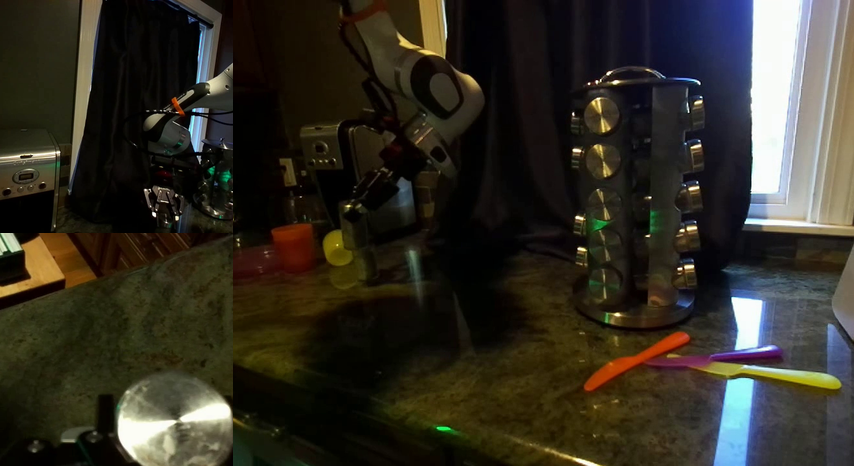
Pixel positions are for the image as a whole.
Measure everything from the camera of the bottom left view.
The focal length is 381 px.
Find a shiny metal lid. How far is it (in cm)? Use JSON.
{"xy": [176, 435], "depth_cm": 13.8}
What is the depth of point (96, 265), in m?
1.453
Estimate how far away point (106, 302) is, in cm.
38.7
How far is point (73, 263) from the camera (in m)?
1.474
